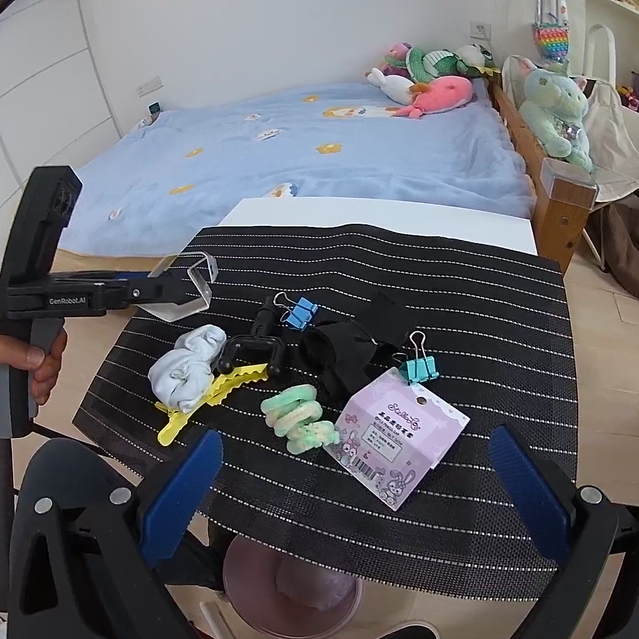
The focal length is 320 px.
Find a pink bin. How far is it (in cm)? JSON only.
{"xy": [291, 595], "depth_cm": 44.5}
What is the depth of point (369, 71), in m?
1.05
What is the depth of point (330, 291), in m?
0.28
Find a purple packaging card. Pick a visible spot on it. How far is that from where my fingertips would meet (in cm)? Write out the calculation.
Where the fingertips would meet: pixel (355, 427), depth ≈ 12.9 cm
Purple packaging card: pixel (398, 444), depth ≈ 17.3 cm
Forward = object depth − fingertip depth = 17.3 − 12.9 = 4.4 cm
Right of the fingertips ≈ 2.5 cm
Down from the fingertips ≈ 2.3 cm
Total distance = √(forward² + right² + down²) = √(4.4² + 2.5² + 2.3²) = 5.6 cm
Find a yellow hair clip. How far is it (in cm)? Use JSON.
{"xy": [213, 397], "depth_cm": 22.3}
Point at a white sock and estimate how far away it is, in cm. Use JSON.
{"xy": [187, 365], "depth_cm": 20.5}
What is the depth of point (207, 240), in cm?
36.6
